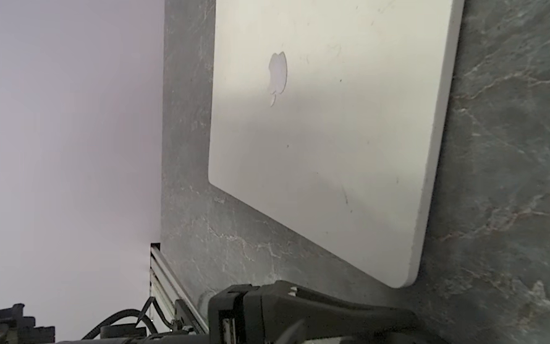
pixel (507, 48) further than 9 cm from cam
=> yes
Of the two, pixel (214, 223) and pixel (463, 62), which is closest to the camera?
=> pixel (463, 62)
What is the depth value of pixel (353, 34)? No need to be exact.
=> 25 cm
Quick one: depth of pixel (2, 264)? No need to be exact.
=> 66 cm
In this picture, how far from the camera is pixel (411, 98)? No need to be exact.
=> 21 cm
